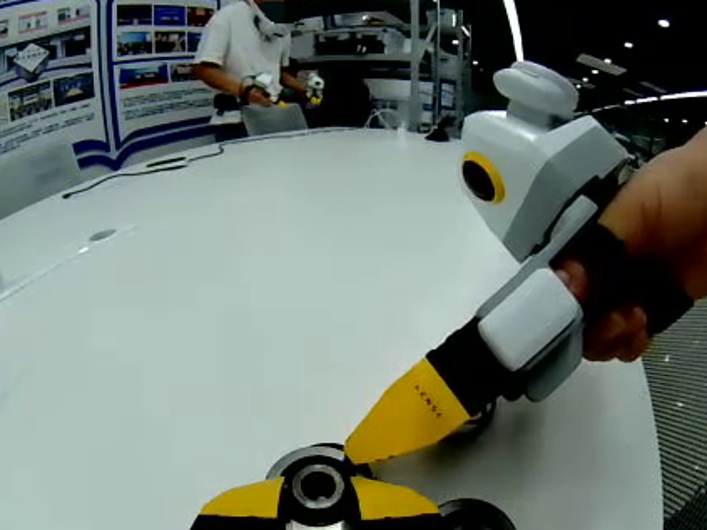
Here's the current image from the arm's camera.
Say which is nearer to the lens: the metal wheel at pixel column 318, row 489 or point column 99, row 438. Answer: The metal wheel at pixel column 318, row 489
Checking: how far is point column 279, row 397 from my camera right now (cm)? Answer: 17.5cm
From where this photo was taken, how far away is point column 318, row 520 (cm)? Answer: 9.5cm
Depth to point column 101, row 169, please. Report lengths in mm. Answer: 1770mm
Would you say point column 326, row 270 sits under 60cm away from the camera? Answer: Yes
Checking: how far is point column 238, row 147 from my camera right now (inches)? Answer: 39.9in
